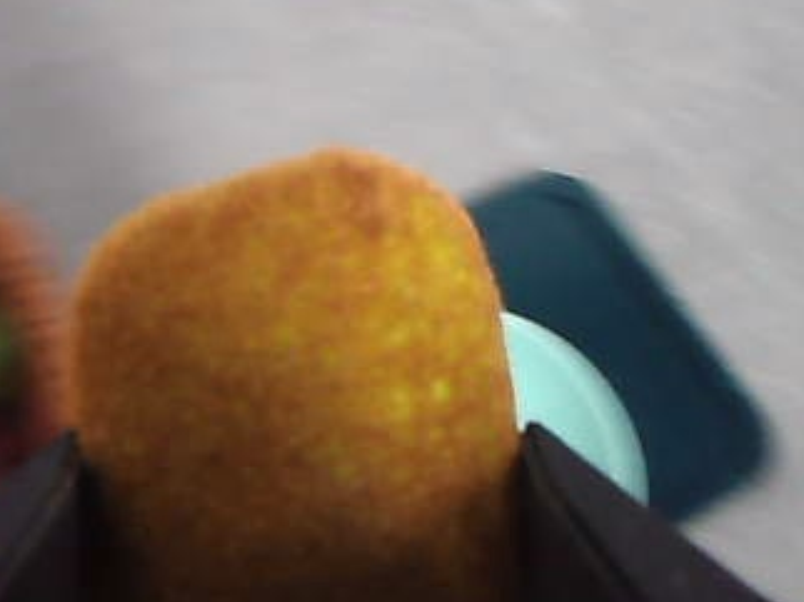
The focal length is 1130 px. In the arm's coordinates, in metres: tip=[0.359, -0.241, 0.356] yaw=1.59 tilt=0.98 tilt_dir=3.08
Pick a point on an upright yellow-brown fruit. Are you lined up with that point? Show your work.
Upright yellow-brown fruit: pixel (303, 465)
Going straight down, the gripper lands at: (317, 461)
Error right in the picture ≈ -0.004 m
Error up in the picture ≈ -0.007 m
Picture right, in the arm's axes = (cos(yaw), sin(yaw)) = (cos(1.59), sin(1.59)) = (-0.019, 1.000)
Picture up, in the arm's axes = (-sin(yaw), cos(yaw)) = (-1.000, -0.019)
Move = error right · picture right + error up · picture up = -0.004 · (-0.019, 1.000) + (-0.007) · (-1.000, -0.019) = (0.007, -0.004) m
Goal = tip + move = (0.359, -0.241) + (0.007, -0.004) = (0.366, -0.245) m
Length of the move = √(0.007² + (-0.004)²) = 0.008 m
Lined up (within 0.02 m)? 0.008 < 0.02, so yes
